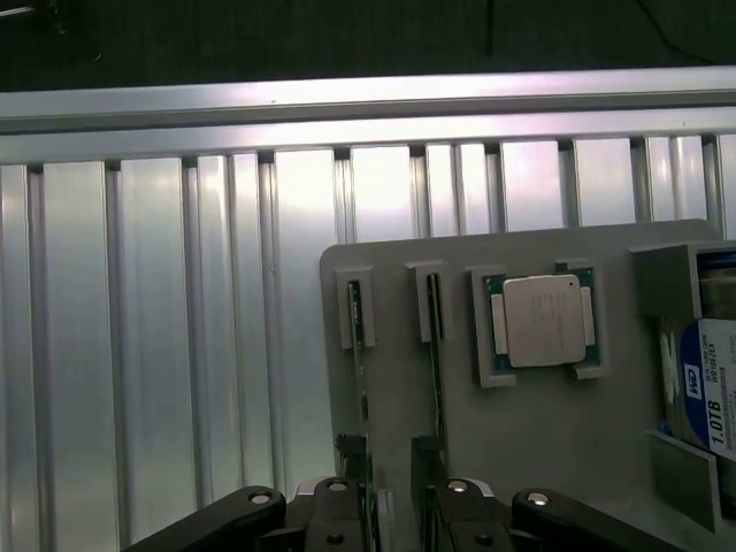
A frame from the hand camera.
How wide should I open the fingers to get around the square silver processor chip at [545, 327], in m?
roughly 0.038 metres
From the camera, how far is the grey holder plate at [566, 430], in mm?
It's about 228 millimetres away.
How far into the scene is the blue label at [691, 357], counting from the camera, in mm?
Its depth is about 204 millimetres.
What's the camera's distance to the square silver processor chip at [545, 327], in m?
It's about 0.216 metres away.
